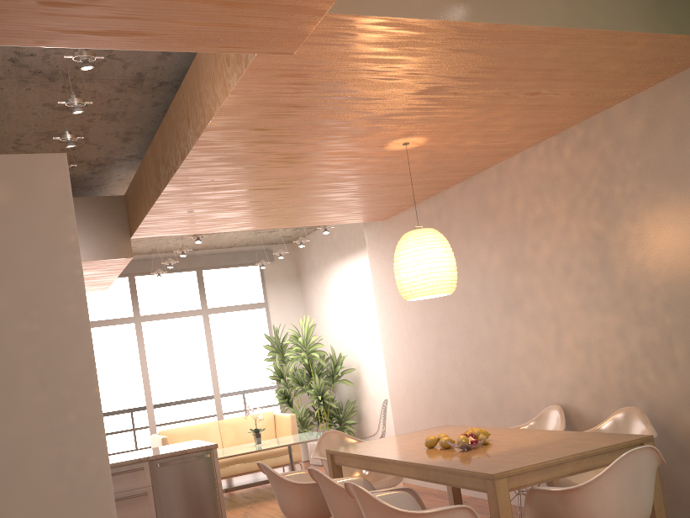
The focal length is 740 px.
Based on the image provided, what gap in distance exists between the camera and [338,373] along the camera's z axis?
10.4 meters

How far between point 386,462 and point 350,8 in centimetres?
262

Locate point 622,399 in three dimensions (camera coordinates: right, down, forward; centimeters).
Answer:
(187, 94, 494)

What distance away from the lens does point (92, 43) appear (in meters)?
2.56

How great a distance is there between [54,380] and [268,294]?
373 inches

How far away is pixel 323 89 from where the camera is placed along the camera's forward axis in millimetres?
3811

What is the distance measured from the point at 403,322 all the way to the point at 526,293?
2.02 metres

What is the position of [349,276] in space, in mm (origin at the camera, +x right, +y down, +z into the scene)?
(59, 246, 10388)

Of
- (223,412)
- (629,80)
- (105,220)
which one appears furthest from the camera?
(223,412)

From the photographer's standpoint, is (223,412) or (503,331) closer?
(503,331)

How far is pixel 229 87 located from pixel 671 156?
264 cm

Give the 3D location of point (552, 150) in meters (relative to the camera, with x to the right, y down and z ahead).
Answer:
(1.49, -0.77, 5.43)

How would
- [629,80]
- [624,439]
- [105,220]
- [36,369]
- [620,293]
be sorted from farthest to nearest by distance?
[105,220] → [620,293] → [629,80] → [624,439] → [36,369]

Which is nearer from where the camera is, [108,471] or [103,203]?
[108,471]

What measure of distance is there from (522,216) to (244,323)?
21.8 feet

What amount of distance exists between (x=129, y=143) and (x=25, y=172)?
3701 mm

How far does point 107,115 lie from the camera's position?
5398 mm

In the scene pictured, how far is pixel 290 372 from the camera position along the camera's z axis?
1093 centimetres

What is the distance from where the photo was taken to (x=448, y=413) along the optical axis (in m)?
6.95

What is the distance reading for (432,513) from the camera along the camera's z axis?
10.9 ft

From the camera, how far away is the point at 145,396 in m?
10.8

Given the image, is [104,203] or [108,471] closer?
[108,471]

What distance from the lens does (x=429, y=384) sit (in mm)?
7235
